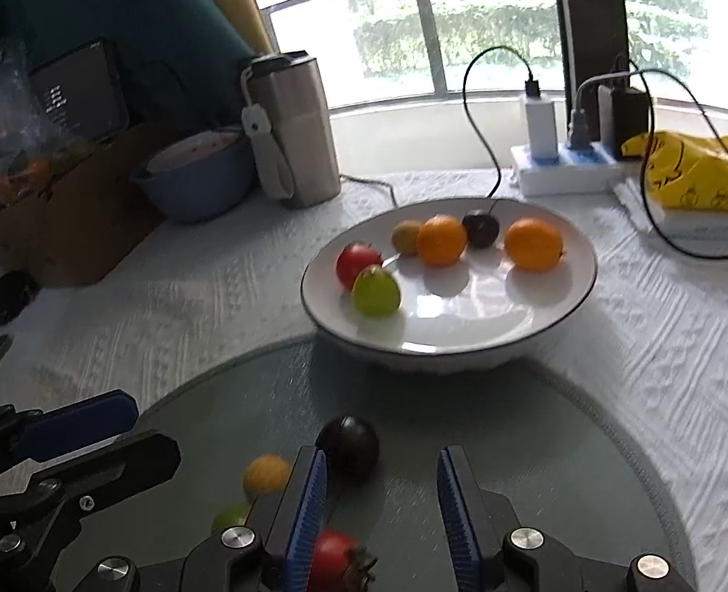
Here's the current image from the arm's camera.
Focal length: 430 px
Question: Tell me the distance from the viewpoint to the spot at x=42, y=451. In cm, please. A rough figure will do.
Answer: 13 centimetres from the camera.

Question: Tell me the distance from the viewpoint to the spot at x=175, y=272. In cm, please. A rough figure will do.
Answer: 39 centimetres from the camera.

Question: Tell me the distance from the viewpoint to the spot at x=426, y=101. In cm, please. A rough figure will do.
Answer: 179 centimetres from the camera.

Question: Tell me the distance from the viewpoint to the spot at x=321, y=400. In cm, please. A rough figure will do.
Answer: 22 centimetres from the camera.

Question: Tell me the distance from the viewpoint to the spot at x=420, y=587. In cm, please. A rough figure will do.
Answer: 13 centimetres from the camera.

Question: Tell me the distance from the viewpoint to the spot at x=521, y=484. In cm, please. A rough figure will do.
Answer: 15 centimetres from the camera.

